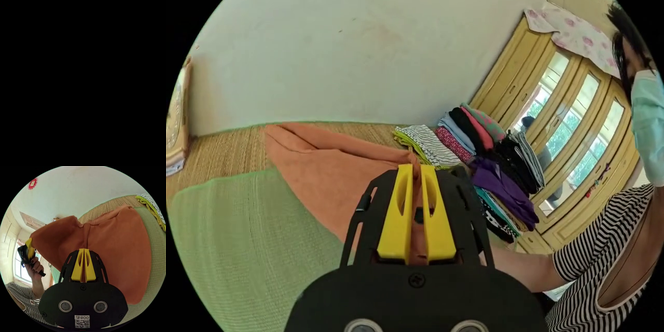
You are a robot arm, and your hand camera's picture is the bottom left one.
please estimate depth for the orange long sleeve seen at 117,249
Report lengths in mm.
approximately 151 millimeters
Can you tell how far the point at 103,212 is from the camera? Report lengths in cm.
approximately 31.2 centimeters
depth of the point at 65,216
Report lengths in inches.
approximately 25.8 inches
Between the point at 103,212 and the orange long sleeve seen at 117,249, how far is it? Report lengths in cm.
approximately 34.5 centimeters
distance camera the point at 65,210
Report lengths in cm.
approximately 54.6 centimeters
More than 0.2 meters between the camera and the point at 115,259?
no
